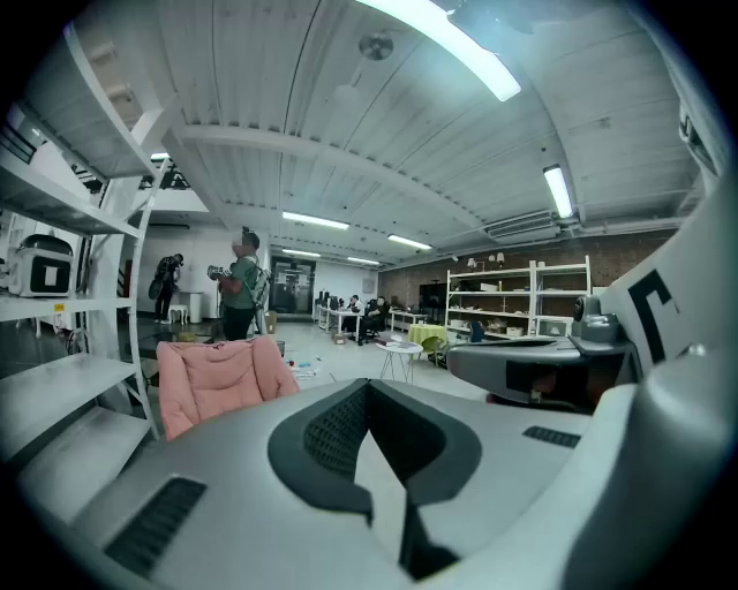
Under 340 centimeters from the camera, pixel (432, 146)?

Yes

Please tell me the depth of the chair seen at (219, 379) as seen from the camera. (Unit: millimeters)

~657 millimeters

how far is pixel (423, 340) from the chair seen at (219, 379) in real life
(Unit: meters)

~2.623 meters

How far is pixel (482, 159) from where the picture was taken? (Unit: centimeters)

~153.0 centimeters

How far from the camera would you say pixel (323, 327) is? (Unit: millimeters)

~5359 millimeters

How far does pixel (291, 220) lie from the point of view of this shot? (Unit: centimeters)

~371.3 centimeters

